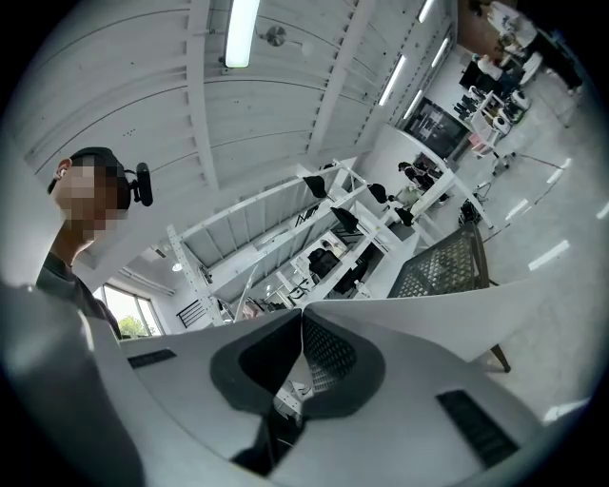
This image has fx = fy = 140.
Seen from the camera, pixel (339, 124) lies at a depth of 231.8cm.
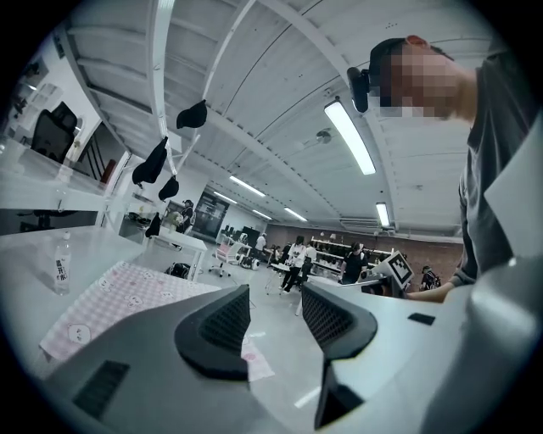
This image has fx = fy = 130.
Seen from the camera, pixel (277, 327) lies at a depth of 151.3cm.
